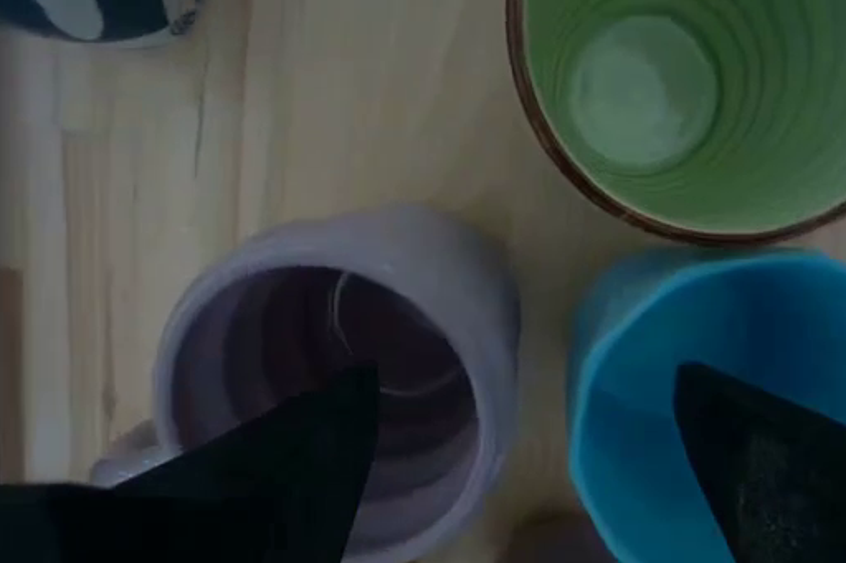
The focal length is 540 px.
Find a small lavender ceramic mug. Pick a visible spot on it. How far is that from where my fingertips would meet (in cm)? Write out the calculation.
Where the fingertips would meet: at (538, 390), depth: about 11.0 cm
Small lavender ceramic mug: at (374, 311), depth: about 22.0 cm
Forward = object depth - fingertip depth = 22.0 - 11.0 = 11.0 cm
Right of the fingertips: about -5.7 cm
Down from the fingertips: about -1.3 cm
Straight-line distance = sqrt(forward^2 + right^2 + down^2) = sqrt(11.0^2 + (-5.7)^2 + (-1.3)^2) = 12.5 cm
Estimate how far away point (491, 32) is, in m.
0.20
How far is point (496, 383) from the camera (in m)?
0.12
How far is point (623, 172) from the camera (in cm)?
19.9
